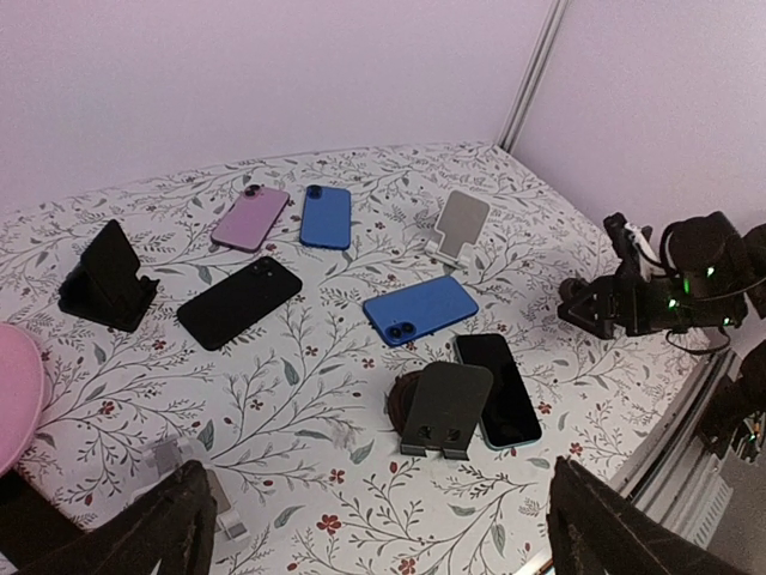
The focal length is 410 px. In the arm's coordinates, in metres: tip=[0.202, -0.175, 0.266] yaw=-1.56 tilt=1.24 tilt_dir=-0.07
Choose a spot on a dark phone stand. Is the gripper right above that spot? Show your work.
Dark phone stand: pixel (443, 398)
Going straight down, the gripper lands at: (303, 567)
Error right in the image ≈ 0.109 m
Error up in the image ≈ 0.148 m
Image right, in the arm's axes = (cos(yaw), sin(yaw)) = (cos(-1.56), sin(-1.56)) = (0.011, -1.000)
Image up, in the arm's axes = (-sin(yaw), cos(yaw)) = (1.000, 0.011)
Move = error right × image right + error up × image up = 0.109 × (0.011, -1.000) + 0.148 × (1.000, 0.011) = (0.149, -0.107) m
Target = tip + move = (0.202, -0.175) + (0.149, -0.107) = (0.351, -0.282) m
Length of the move = √(0.149² + (-0.107)²) = 0.183 m
Lined up (within 0.02 m)? 0.183 ≥ 0.02, so no
